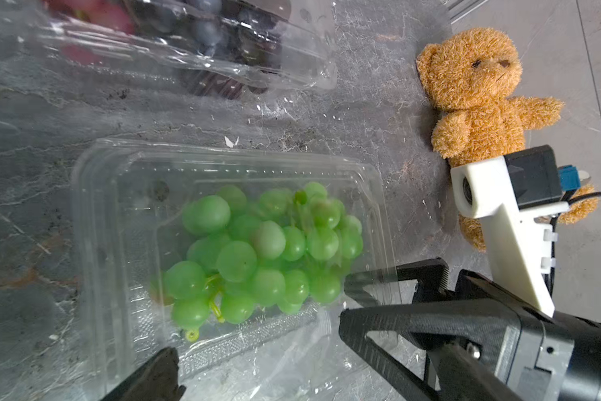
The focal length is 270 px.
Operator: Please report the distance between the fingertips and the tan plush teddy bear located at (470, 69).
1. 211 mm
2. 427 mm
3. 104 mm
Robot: 2
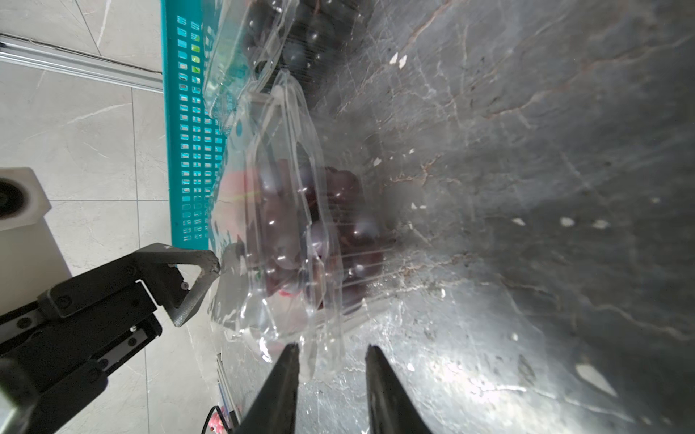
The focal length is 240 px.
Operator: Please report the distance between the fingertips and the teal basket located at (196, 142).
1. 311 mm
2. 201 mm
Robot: 1
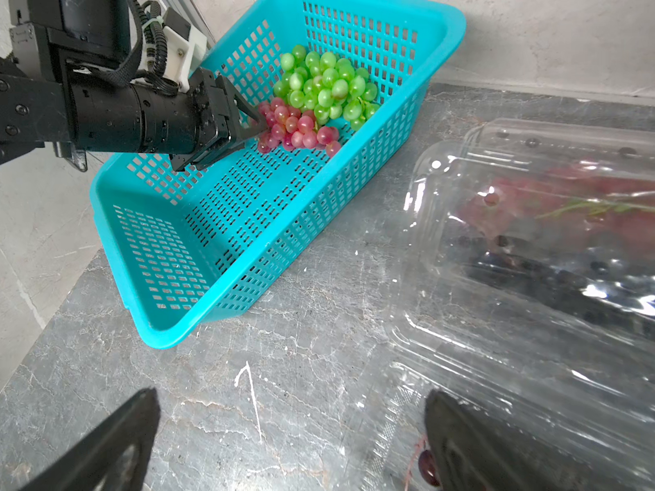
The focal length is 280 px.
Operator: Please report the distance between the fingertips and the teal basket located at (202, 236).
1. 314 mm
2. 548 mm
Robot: 1
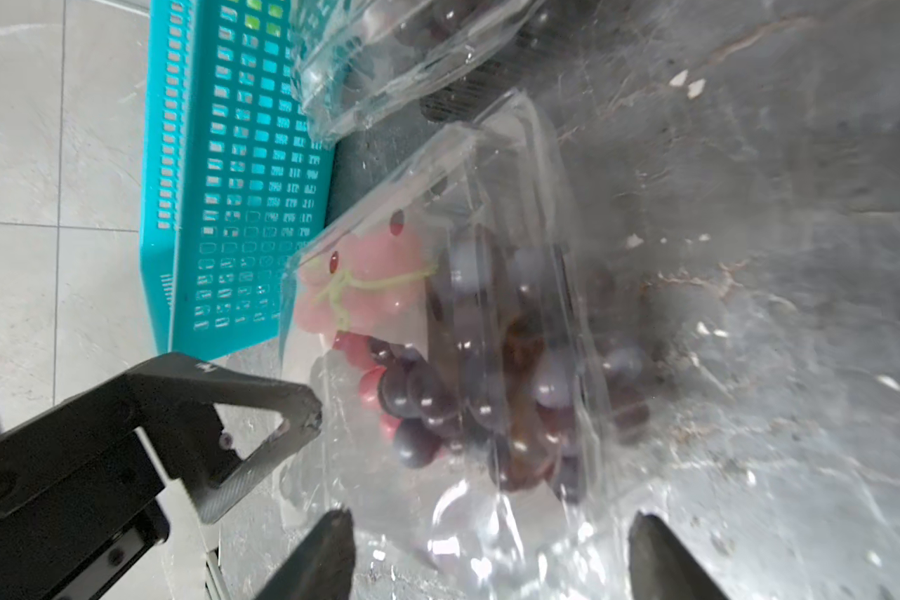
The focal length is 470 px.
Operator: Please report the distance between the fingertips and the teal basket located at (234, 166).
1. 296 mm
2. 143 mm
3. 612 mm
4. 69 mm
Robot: 1
